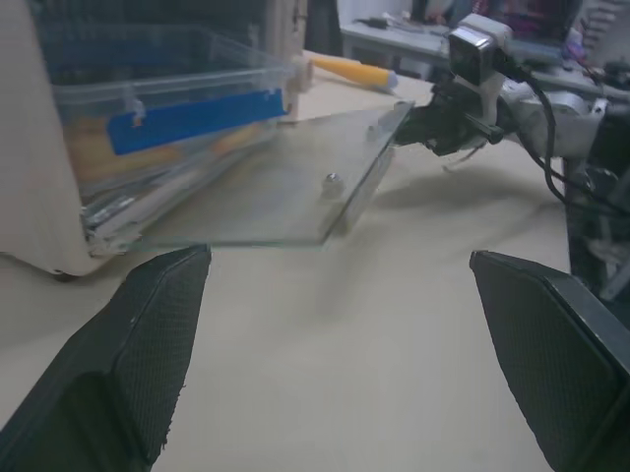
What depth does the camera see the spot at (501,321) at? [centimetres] 8.5 centimetres
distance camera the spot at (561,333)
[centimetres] 6.6 centimetres
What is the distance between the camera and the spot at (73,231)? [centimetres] 19.7 centimetres
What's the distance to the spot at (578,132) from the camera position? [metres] 0.370 metres
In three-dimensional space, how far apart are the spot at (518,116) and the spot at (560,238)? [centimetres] 12.4 centimetres
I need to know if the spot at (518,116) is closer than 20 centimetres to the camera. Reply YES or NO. NO
